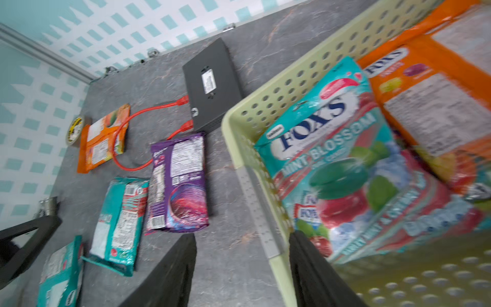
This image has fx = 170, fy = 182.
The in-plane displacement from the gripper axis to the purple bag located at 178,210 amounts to 4 in to the left and 4 in down.
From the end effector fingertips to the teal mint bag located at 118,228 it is 13 in.
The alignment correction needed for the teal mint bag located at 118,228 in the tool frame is 9 in to the left and 7 in down.
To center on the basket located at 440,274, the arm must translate right.
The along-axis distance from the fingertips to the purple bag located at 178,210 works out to 5 in.
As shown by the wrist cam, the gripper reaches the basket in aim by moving down.
